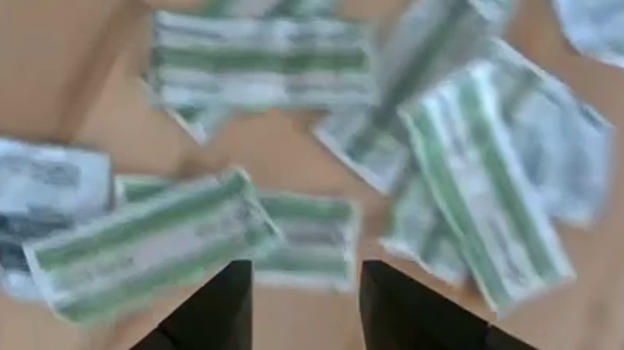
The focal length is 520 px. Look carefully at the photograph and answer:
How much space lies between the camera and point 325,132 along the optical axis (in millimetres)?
187

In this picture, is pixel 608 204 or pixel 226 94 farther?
pixel 608 204

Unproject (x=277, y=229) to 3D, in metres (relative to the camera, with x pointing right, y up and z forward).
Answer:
(-0.013, -0.020, 0.184)

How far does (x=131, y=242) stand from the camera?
177mm

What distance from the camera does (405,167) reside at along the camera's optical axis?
0.191 metres

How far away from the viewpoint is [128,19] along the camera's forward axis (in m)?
0.179

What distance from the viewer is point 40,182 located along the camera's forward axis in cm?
17.2

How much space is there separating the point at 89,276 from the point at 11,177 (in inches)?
1.73

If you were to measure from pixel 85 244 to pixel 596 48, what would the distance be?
0.660 ft

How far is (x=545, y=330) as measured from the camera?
198 millimetres

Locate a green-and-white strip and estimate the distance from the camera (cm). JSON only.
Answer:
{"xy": [152, 242], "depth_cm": 17.8}

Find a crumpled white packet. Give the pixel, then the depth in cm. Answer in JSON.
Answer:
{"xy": [24, 191], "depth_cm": 17.1}

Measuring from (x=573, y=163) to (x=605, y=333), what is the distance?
0.065 metres

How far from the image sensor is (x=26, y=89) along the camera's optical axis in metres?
0.173

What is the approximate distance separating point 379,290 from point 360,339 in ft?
0.347

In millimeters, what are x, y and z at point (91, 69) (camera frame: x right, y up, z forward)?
(-78, 38, 177)

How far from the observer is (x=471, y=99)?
0.642 feet
